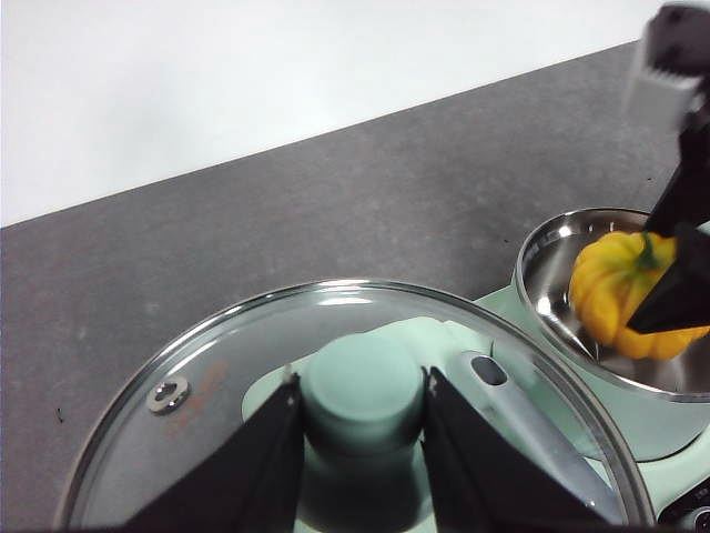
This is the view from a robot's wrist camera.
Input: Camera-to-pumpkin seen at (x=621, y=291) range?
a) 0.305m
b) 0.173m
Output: a) 0.305m
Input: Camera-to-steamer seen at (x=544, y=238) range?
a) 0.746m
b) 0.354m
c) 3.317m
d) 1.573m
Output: b) 0.354m
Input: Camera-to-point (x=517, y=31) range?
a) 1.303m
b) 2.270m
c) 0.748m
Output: c) 0.748m
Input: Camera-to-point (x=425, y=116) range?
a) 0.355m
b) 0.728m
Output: b) 0.728m
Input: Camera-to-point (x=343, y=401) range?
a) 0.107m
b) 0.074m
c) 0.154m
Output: a) 0.107m
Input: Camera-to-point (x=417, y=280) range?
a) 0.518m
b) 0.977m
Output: a) 0.518m
